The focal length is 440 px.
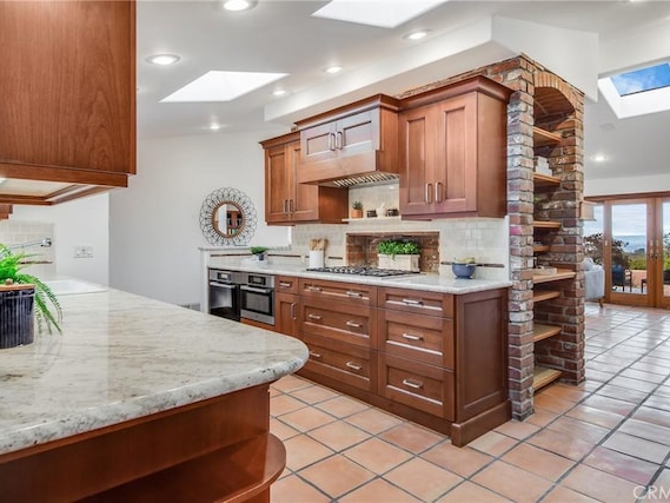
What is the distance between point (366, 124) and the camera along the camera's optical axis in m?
3.28

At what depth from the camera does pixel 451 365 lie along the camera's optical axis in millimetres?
2593

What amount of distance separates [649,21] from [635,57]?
40.5 inches

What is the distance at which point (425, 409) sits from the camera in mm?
2741

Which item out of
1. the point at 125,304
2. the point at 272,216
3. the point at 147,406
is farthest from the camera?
the point at 272,216

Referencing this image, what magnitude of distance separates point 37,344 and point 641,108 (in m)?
7.09

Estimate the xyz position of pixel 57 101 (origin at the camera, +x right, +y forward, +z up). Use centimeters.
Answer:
(-66, 104, 35)

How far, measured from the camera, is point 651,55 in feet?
14.0

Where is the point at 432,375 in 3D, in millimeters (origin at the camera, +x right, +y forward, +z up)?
(596, 2692, -753)

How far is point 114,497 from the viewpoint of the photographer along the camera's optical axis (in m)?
0.97

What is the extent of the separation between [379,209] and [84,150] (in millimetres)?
2991

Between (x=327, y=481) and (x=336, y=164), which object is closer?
(x=327, y=481)

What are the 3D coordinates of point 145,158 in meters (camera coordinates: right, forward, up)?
(-2.67, 6.22, 1.31)

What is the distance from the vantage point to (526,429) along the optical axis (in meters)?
2.77

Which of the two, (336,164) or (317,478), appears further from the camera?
(336,164)

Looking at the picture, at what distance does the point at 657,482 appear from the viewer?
85.0 inches

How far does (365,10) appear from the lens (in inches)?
110

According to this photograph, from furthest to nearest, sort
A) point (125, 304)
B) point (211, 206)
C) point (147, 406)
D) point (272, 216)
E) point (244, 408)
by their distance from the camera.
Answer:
point (211, 206) → point (272, 216) → point (125, 304) → point (244, 408) → point (147, 406)

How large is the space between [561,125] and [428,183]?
4.58ft

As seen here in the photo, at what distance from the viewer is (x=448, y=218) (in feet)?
10.1

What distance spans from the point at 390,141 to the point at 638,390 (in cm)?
271

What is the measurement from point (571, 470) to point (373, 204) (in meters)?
2.50

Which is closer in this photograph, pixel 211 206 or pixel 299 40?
pixel 299 40
